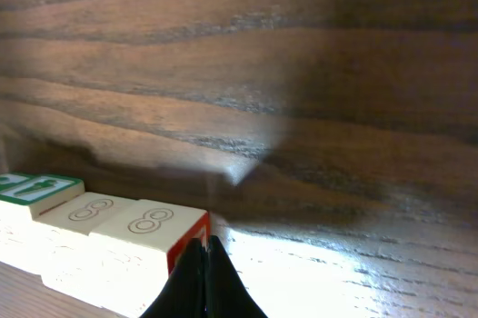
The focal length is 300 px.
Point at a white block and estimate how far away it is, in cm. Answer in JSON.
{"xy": [139, 241], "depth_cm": 9.1}
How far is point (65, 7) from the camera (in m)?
0.115
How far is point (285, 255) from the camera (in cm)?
10.0
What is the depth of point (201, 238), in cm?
10.5
